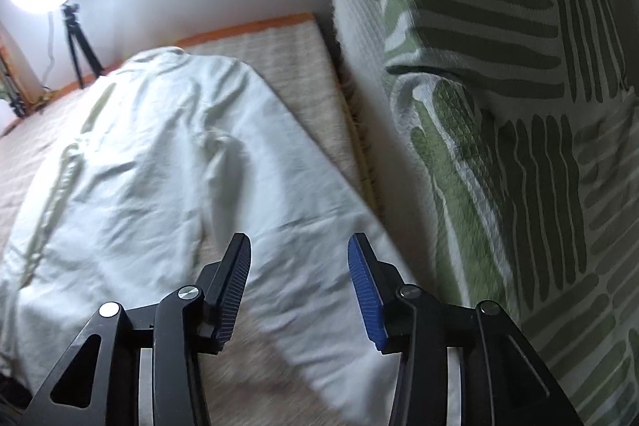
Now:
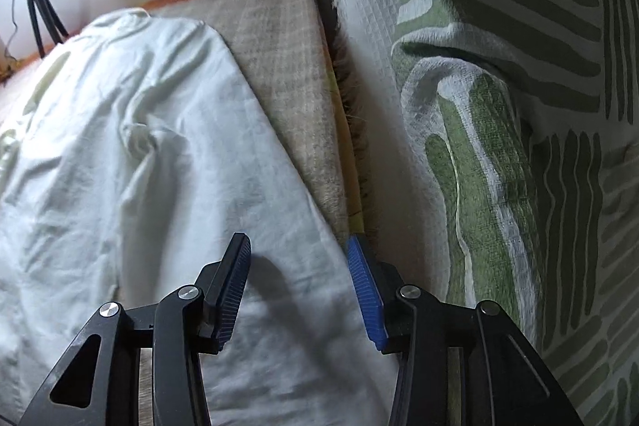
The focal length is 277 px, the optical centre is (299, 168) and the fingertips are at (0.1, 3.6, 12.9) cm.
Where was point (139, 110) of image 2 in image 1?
[206, 123]
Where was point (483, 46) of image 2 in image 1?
[442, 61]
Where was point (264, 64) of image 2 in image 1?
[291, 89]
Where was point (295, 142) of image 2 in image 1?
[321, 139]
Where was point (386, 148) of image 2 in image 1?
[385, 144]
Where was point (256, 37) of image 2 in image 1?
[282, 69]
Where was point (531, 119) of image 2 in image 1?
[492, 109]
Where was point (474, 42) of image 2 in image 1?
[435, 60]
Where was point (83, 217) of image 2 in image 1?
[164, 199]
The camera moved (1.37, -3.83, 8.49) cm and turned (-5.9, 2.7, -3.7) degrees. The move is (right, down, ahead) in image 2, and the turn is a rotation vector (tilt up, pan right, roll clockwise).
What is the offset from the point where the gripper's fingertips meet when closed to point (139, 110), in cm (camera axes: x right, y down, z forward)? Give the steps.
Same point in image 1: (206, 123)
Lens distortion: too large to triangulate
Depth ≈ 18.3 cm
Right of the camera ≈ -12.2 cm
Down from the camera ≈ -4.4 cm
From the fingertips = (right, down, depth) - fingertips = (-12.2, -4.4, 18.3) - (0.1, 3.6, 12.9) = (-12.3, -8.0, 5.4) cm
Between the fingers? no
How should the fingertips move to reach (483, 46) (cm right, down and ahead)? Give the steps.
Same point in image 1: (442, 61)
Lens distortion: too large to triangulate
Depth ≈ 14.1 cm
Right of the camera ≈ 12.2 cm
Down from the camera ≈ -8.1 cm
From the fingertips = (right, down, depth) - fingertips = (12.2, -8.1, 14.1) - (0.1, 3.6, 12.9) = (12.1, -11.7, 1.2) cm
Between the fingers? no
